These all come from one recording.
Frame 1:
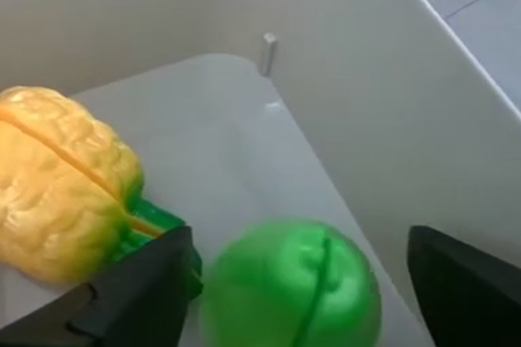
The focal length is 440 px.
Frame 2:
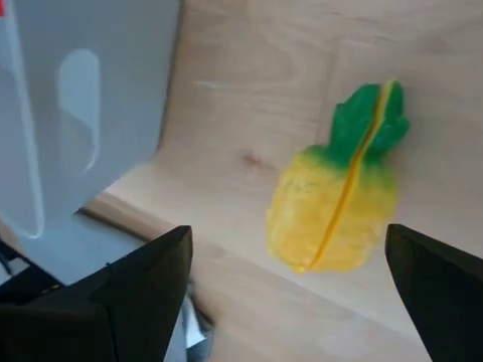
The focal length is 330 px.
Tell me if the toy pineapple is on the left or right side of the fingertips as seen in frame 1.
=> Left
